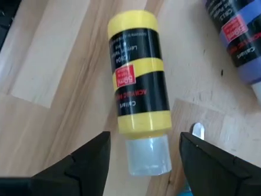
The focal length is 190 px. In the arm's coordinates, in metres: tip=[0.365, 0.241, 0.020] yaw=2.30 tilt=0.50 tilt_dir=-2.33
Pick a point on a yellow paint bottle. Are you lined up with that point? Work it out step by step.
Yellow paint bottle: at (136, 82)
Spot straight below the gripper: (145, 139)
Offset right in the picture ≈ -0.005 m
Offset up in the picture ≈ 0.033 m
Picture right, in the arm's axes = (cos(yaw), sin(yaw)) = (cos(2.30), sin(2.30)) = (-0.666, 0.746)
Picture up, in the arm's axes = (-sin(yaw), cos(yaw)) = (-0.746, -0.666)
Move = offset right · picture right + offset up · picture up = -0.005 · (-0.666, 0.746) + 0.033 · (-0.746, -0.666) = (-0.021, -0.026) m
New position = tip + move = (0.365, 0.241) + (-0.021, -0.026) = (0.344, 0.215) m
Distance to move = √((-0.021)² + (-0.026)²) = 0.033 m
Lined up (within 0.02 m)? 0.033 ≥ 0.02, so no
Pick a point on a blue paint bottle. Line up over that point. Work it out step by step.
Blue paint bottle: at (257, 43)
Spot straight below the gripper: (145, 139)
Offset right in the picture ≈ 0.067 m
Offset up in the picture ≈ 0.057 m
Picture right, in the arm's axes = (cos(yaw), sin(yaw)) = (cos(2.30), sin(2.30)) = (-0.666, 0.746)
Picture up, in the arm's axes = (-sin(yaw), cos(yaw)) = (-0.746, -0.666)
Move = offset right · picture right + offset up · picture up = 0.067 · (-0.666, 0.746) + 0.057 · (-0.746, -0.666) = (-0.087, 0.012) m
New position = tip + move = (0.365, 0.241) + (-0.087, 0.012) = (0.278, 0.253) m
Distance to move = √((-0.087)² + 0.012²) = 0.088 m
Lined up before the move (within 0.02 m)? 0.088 ≥ 0.02, so no
